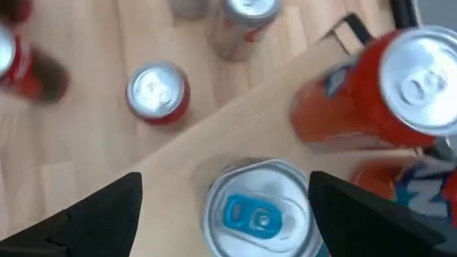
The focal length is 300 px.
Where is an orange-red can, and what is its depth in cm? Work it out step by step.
Pixel: (405, 96)
Edge pixels: (383, 36), (395, 147)
Apparent size = sqrt((395 - 383)**2 + (147 - 36)**2) = 112 px
True size ~ 5.8 cm
Distance = focal length * true size / apparent size = 300 * 5.8 / 112 = 15.5 cm
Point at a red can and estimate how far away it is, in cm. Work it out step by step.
Pixel: (6, 64)
Edge pixels: (1, 88), (27, 43)
Apparent size = sqrt((27 - 1)**2 + (88 - 43)**2) = 52 px
True size ~ 5.2 cm
Distance = focal length * true size / apparent size = 300 * 5.2 / 52 = 30.0 cm
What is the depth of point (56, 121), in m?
0.403
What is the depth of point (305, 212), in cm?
12.9
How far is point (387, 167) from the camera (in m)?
0.222
